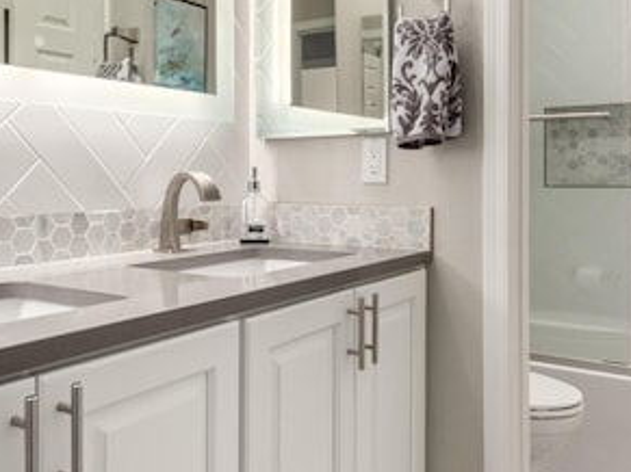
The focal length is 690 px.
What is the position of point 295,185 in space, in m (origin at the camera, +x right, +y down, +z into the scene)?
(-0.05, -0.14, 1.91)

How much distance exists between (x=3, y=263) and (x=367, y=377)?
76 centimetres

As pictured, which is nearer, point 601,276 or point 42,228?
point 42,228

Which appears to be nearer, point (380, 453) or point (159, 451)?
point (159, 451)

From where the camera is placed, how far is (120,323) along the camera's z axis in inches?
34.6

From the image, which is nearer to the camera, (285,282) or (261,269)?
(285,282)

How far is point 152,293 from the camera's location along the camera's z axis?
1.08 m

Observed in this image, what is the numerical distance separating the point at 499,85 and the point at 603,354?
150 cm

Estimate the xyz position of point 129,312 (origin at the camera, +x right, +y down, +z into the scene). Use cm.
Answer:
(-24, 10, 92)

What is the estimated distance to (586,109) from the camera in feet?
9.34

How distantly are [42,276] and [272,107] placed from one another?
0.89 metres

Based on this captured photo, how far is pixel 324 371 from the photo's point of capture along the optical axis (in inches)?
51.9

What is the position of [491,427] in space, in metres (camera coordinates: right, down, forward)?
(0.41, 0.44, 1.64)

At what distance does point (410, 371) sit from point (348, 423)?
29 cm

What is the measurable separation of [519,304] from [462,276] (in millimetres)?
143

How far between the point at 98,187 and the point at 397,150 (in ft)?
2.37

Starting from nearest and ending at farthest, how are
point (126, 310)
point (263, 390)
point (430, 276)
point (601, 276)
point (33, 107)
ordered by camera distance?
1. point (126, 310)
2. point (263, 390)
3. point (33, 107)
4. point (430, 276)
5. point (601, 276)

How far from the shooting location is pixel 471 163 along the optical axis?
1.63 m

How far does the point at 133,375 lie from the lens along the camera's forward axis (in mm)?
910

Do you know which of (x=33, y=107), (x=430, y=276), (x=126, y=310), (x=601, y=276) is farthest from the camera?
(x=601, y=276)

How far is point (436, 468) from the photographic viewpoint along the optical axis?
1.74 metres

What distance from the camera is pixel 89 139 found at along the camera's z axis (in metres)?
1.52

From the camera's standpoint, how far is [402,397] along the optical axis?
160 centimetres
